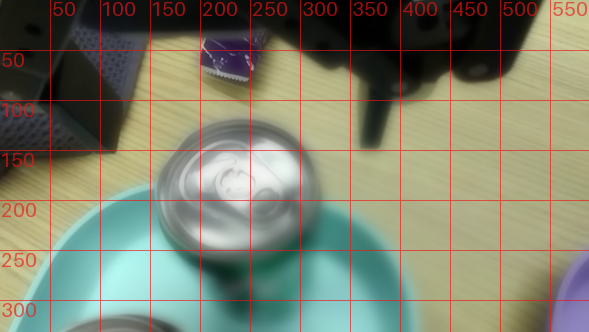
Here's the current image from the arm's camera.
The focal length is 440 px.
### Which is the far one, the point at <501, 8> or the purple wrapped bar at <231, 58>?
the purple wrapped bar at <231, 58>

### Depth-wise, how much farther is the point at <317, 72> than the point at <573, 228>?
around 6.2 cm

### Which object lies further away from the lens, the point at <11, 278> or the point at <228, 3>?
the point at <11, 278>

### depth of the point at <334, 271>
around 23.8 cm

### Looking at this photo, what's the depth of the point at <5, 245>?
around 26.1 cm

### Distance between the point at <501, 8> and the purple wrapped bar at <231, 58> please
around 22.8 cm

